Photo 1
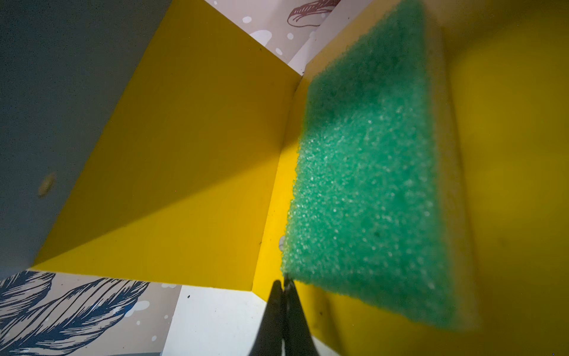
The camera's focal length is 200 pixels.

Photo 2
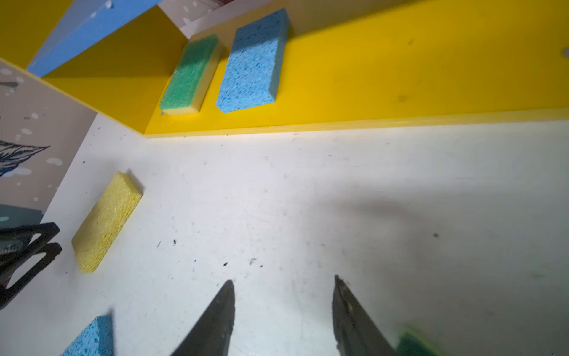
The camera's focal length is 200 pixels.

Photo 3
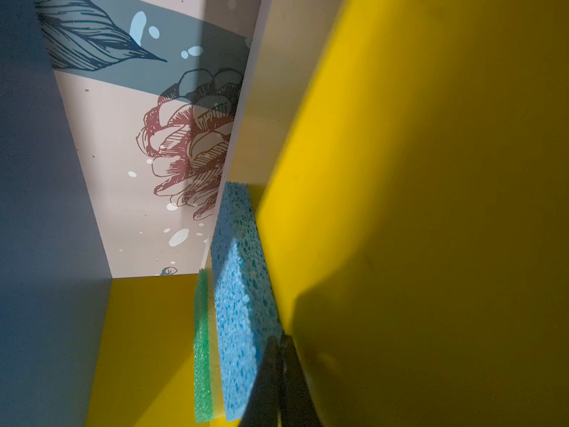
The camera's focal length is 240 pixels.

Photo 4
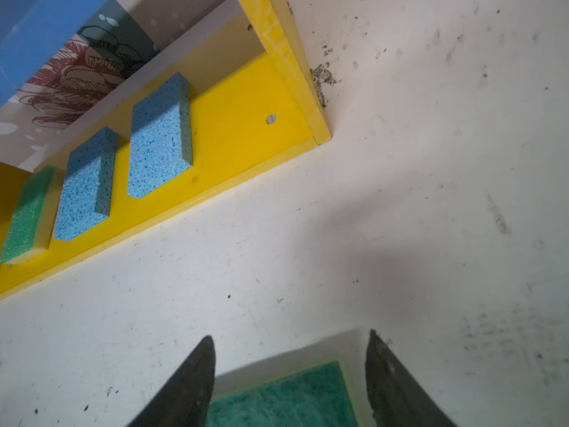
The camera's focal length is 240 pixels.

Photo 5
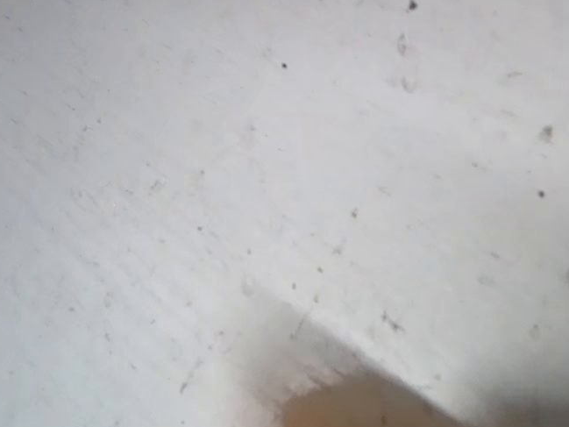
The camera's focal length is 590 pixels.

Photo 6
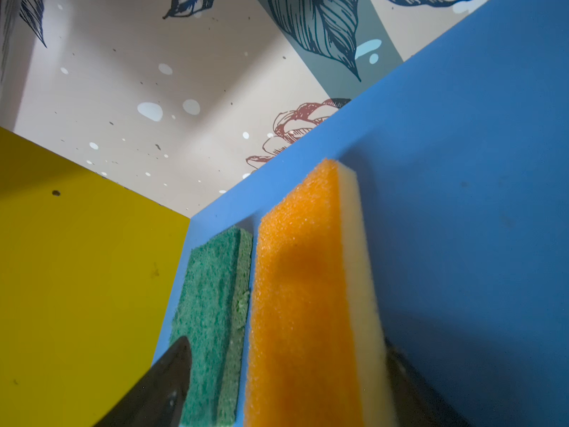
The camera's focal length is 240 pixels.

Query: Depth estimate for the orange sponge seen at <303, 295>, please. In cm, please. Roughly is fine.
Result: 11 cm
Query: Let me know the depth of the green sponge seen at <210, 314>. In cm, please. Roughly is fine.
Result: 16 cm
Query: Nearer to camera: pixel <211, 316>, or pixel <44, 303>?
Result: Pixel <211, 316>
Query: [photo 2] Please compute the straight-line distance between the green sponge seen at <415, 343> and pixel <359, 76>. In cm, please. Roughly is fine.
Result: 18 cm
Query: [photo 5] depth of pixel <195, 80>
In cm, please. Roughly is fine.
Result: 15 cm
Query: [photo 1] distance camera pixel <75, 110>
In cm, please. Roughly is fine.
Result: 10 cm
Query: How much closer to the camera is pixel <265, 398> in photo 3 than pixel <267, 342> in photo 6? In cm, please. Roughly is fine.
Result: 5 cm
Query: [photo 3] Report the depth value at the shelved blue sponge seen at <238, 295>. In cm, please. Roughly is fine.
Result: 13 cm
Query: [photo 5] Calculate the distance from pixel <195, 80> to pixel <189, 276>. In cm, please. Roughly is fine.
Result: 4 cm
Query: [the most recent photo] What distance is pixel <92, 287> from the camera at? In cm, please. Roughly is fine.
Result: 21 cm
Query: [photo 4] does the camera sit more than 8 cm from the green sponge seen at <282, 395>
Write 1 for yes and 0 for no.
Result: 1
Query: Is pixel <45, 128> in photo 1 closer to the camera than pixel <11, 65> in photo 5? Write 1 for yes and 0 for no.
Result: 1
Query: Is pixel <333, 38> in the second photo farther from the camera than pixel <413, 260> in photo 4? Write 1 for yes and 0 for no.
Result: 1
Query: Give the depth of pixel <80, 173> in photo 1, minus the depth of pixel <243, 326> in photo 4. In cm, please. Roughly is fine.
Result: -7 cm
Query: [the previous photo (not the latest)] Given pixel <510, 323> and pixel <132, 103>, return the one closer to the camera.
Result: Pixel <510, 323>
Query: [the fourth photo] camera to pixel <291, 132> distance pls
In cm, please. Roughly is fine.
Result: 19 cm
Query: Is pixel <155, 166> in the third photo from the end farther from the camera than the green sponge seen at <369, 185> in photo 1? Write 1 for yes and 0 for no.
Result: 1
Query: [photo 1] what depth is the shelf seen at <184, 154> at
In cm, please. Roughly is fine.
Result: 14 cm
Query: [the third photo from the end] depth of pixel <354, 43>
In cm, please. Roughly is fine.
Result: 20 cm
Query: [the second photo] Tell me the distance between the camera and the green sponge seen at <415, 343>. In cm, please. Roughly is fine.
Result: 10 cm
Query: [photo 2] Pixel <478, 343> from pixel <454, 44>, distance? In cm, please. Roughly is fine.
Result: 18 cm
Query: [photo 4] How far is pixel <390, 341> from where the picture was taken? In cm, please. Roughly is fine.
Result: 13 cm
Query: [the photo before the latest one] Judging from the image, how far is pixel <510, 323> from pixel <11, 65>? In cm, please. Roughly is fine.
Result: 17 cm
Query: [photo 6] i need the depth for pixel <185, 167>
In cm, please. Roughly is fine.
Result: 42 cm
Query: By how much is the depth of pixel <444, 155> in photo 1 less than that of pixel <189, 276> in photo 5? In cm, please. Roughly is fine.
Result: 9 cm
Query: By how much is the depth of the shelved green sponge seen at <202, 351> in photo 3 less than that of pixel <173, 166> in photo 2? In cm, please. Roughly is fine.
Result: 8 cm
